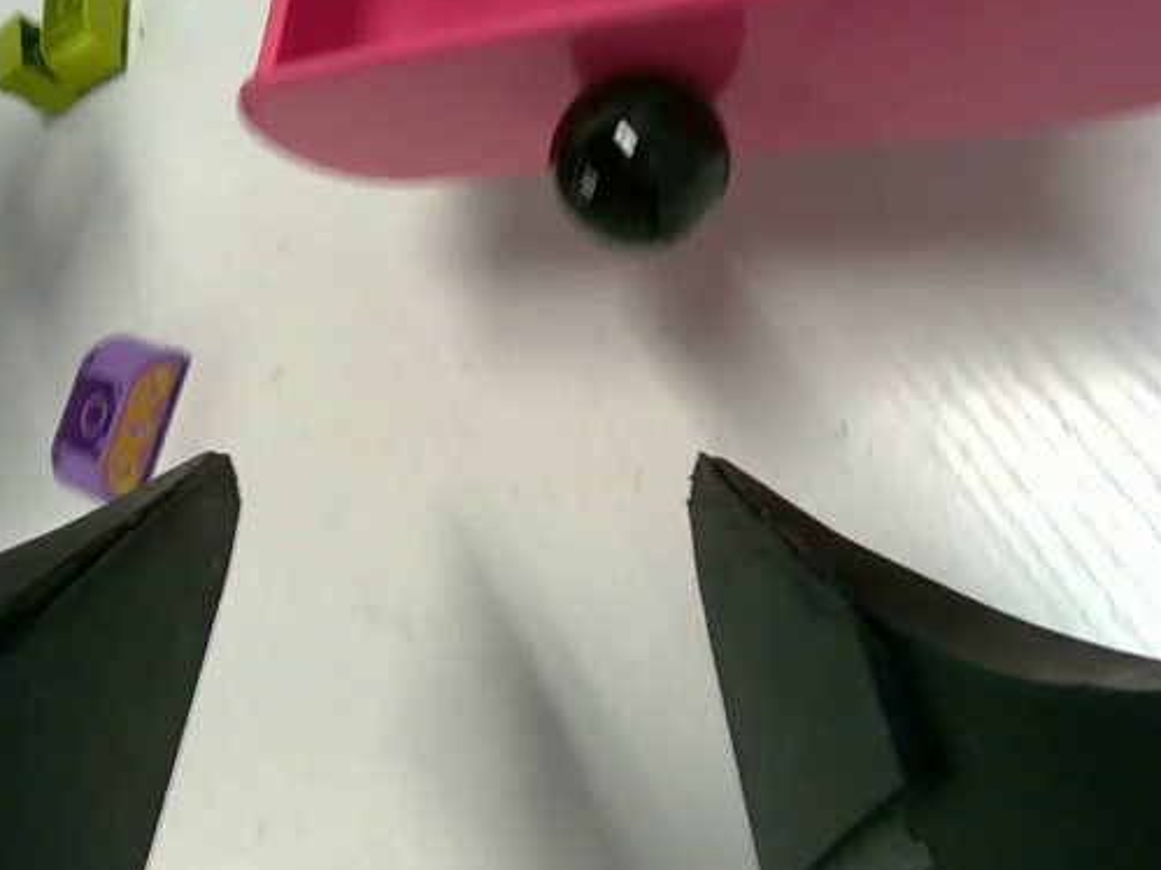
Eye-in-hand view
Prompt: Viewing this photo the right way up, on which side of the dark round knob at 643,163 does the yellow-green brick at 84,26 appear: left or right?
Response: Left.

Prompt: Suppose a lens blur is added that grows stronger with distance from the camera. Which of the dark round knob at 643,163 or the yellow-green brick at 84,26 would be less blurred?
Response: The dark round knob.

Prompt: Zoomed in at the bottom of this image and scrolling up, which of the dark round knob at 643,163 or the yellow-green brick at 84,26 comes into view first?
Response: The dark round knob.

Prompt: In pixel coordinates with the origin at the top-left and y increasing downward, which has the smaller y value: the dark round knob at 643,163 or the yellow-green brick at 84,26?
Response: The yellow-green brick.

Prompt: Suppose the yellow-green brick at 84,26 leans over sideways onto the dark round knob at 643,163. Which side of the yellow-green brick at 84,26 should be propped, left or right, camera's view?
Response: Right.

